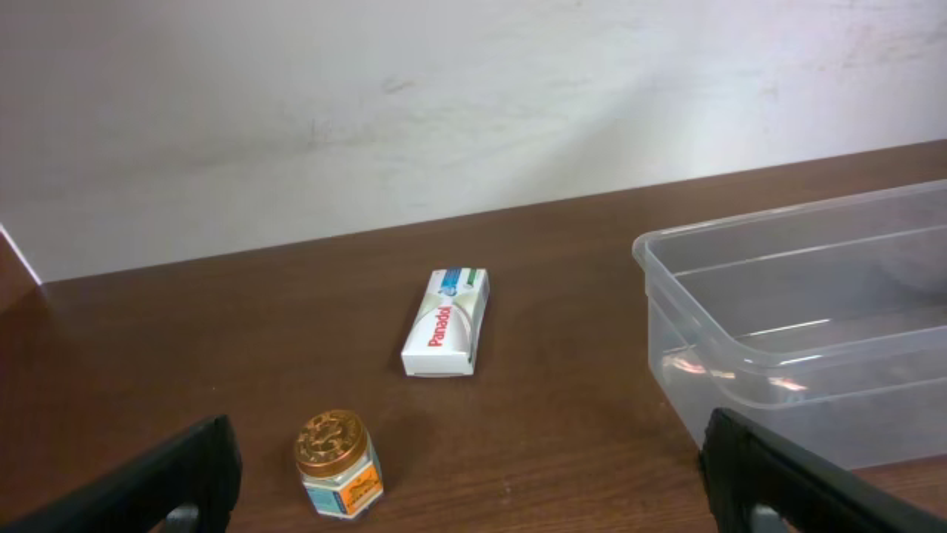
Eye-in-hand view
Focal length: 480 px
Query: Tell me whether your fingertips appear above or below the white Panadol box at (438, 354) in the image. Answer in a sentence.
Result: In the image, the fingertips are below the white Panadol box at (438, 354).
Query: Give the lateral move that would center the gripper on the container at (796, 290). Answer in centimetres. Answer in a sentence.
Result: With respect to the gripper tips, the lateral displacement of the container at (796, 290) is 22.9 centimetres to the right.
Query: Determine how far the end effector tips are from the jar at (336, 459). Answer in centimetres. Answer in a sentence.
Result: The jar at (336, 459) is located 18.0 centimetres from the end effector's fingertips.
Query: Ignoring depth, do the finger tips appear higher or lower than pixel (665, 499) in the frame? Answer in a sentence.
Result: The finger tips are higher in the frame.
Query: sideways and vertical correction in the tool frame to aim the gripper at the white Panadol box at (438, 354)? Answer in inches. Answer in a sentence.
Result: In the gripper's frame, pointing the fingers straight at the white Panadol box at (438, 354) calls for a shift of 1.0 inches to the left and 5.5 inches down.
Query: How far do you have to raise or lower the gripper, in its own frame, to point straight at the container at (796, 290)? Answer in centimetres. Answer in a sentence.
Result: The gripper's vertical error to the container at (796, 290), expressed in its own frame, is 9.2 centimetres down.
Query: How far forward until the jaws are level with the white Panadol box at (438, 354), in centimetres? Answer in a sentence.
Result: Projected onto the approach axis, the distance from the fingertips to the white Panadol box at (438, 354) comes to 21.6 centimetres.
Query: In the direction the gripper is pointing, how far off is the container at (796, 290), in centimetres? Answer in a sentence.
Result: The forward offset of the container at (796, 290) from the gripper's fingertips along the tool axis is 22.7 centimetres.
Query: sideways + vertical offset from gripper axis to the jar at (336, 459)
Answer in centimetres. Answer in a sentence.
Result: In gripper coordinates, pointing the fingers straight at the jar at (336, 459) calls for a shift of 7.1 centimetres to the left and 12.6 centimetres down.
